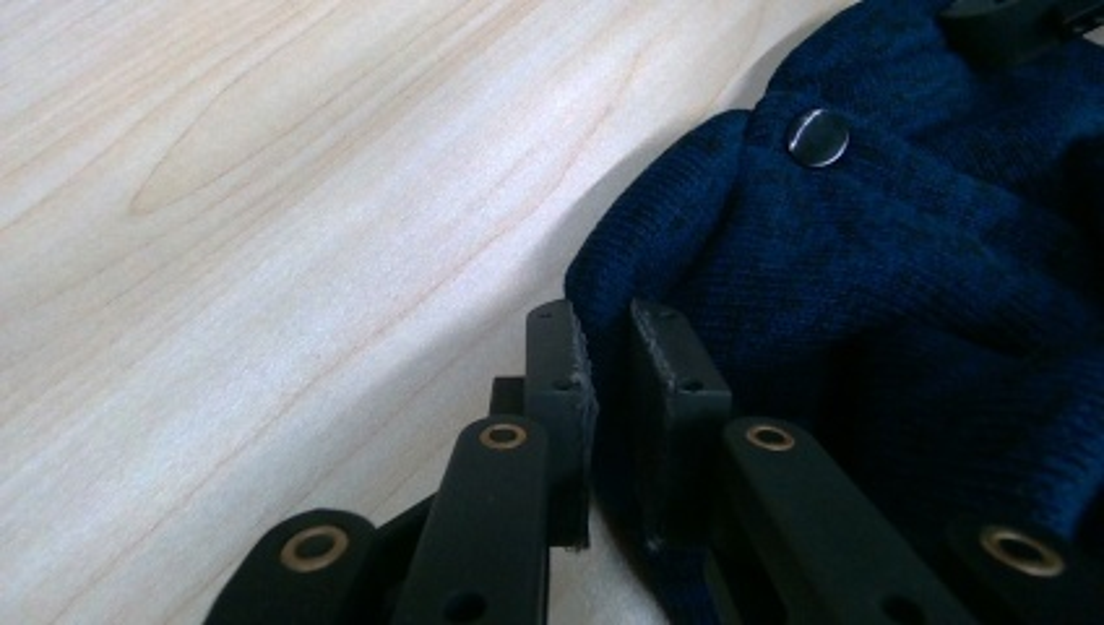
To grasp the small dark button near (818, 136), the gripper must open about 0.5 in.
